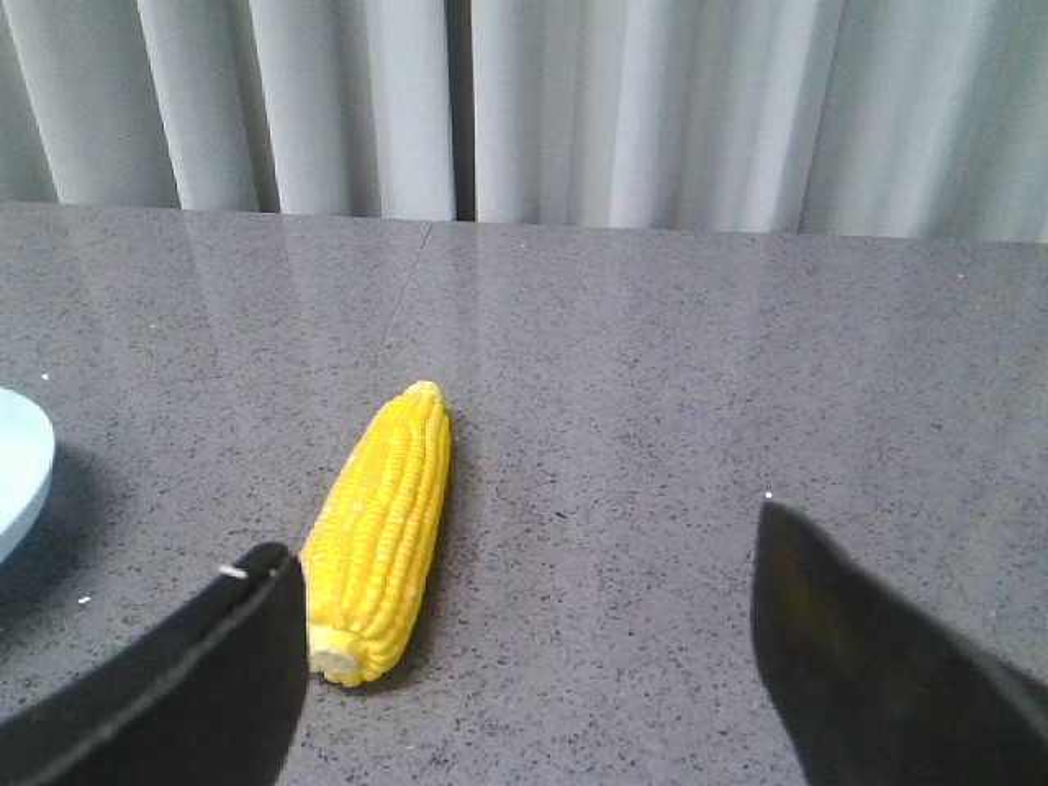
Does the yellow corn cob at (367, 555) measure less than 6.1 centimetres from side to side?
yes
